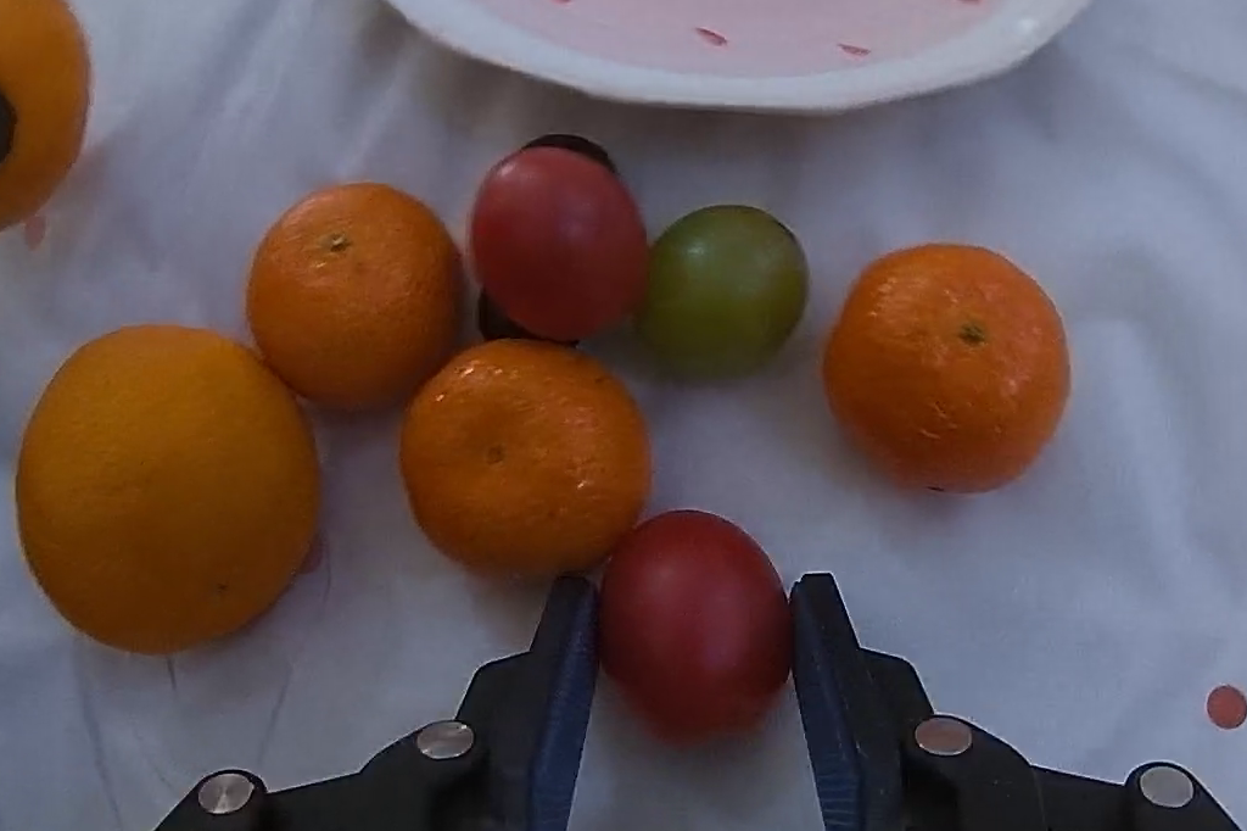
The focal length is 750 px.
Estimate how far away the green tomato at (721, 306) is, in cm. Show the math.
Actual size ≈ 3.1 cm
Edges: (707, 377), (743, 205)
Size in the image = √((743 - 707)² + (377 - 205)²) = 176 px
Distance = focal length · actual size / size in the image = 750 · 3.1 / 176 = 13.2 cm
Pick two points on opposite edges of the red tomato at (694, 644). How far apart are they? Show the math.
Actual size ≈ 3.7 cm
Edges: (694, 511), (694, 740)
Size in the image = 740 - 511 = 229 px
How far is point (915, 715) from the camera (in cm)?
8.4
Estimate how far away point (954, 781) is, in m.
0.069
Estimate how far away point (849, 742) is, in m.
0.080
